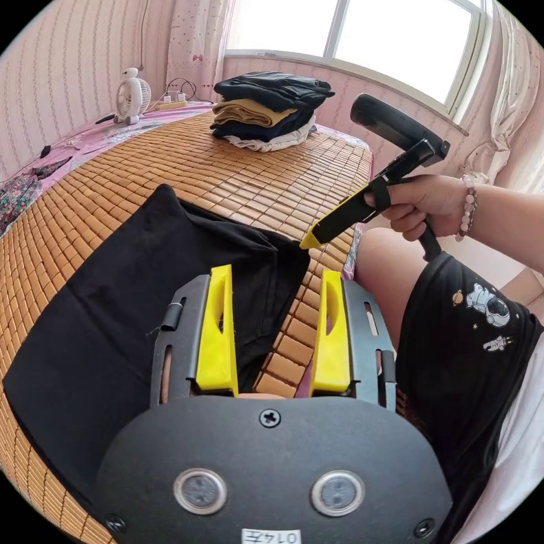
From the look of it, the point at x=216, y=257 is 10.2 in from the camera.
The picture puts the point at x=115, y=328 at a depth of 7.3 in.
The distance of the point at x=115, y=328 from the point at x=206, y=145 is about 21.7 in.
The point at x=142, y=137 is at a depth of 21.1 in.
